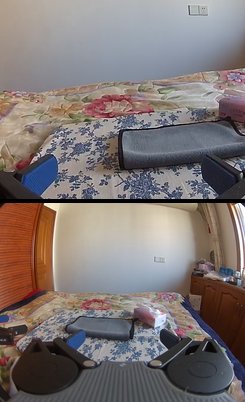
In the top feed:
How far is the grey towel at (x=184, y=144) from me, looking through this camera? I need it in centimeters. Round it.
Answer: Approximately 47 centimeters.
The blue-flowered cloth at (x=99, y=185) is it farther from camera than the point at (x=48, y=8)?
Answer: No.
I want to know how far the point at (x=17, y=24) is from the camera. I need it in centimeters. Round it.
Answer: That's 168 centimeters.
Which one is deeper in the image, the point at (x=187, y=61) or the point at (x=56, y=182)?
Answer: The point at (x=187, y=61) is more distant.
